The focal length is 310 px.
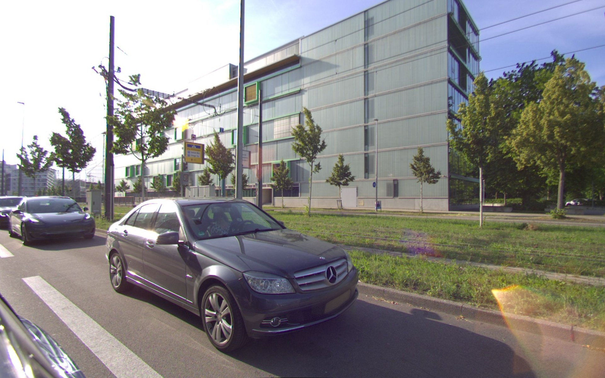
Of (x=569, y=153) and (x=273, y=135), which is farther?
(x=273, y=135)

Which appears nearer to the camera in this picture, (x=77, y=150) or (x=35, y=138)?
(x=77, y=150)

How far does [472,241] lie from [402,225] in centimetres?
507

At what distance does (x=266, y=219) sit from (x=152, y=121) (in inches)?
380

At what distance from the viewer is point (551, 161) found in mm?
26690

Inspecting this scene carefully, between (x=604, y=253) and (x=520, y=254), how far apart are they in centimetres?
223

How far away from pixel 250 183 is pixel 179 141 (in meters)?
27.5

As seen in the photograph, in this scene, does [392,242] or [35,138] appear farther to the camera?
[35,138]

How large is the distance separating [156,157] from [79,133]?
1047 cm

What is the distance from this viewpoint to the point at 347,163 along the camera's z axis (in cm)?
4373

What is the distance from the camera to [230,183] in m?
61.2

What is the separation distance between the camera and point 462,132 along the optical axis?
1412 cm

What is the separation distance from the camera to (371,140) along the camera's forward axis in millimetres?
41276

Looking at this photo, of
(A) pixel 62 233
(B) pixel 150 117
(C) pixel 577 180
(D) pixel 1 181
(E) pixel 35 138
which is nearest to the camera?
(A) pixel 62 233

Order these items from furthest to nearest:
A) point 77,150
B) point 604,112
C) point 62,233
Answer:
point 604,112
point 77,150
point 62,233

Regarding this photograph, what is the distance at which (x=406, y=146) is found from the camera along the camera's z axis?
3826cm

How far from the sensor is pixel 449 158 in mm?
35452

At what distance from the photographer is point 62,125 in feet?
62.8

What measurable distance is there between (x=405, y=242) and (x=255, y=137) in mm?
49353

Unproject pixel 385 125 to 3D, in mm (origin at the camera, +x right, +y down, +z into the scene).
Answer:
(11160, -7801, 40138)

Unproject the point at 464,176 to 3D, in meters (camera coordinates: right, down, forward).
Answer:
(20.19, -1.30, 38.06)

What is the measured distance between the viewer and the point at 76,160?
61.4 ft

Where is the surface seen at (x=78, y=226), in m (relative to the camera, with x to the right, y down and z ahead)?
(-6.93, 1.19, 9.96)
